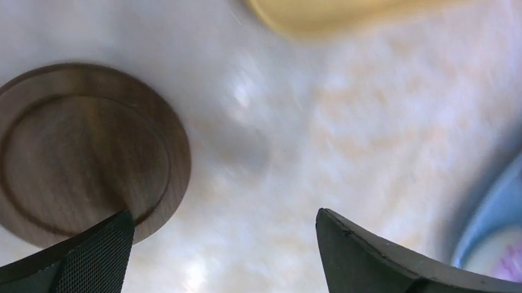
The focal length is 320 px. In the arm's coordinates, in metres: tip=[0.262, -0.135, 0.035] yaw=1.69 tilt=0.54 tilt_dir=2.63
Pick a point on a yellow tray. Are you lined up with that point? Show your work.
Yellow tray: at (297, 17)
Going straight down, the gripper lands at: (210, 194)
Gap right in the picture ≈ 0.039 m
Gap up in the picture ≈ 0.085 m
Picture right, in the arm's axes = (cos(yaw), sin(yaw)) = (cos(1.69), sin(1.69)) = (-0.119, 0.993)
Picture up, in the arm's axes = (-sin(yaw), cos(yaw)) = (-0.993, -0.119)
Move = gap right · picture right + gap up · picture up = 0.039 · (-0.119, 0.993) + 0.085 · (-0.993, -0.119) = (-0.089, 0.029) m
New position = tip + move = (0.262, -0.135) + (-0.089, 0.029) = (0.173, -0.106) m
Distance to move = √((-0.089)² + 0.029²) = 0.094 m
Lined up (within 0.02 m)? 0.094 ≥ 0.02, so no
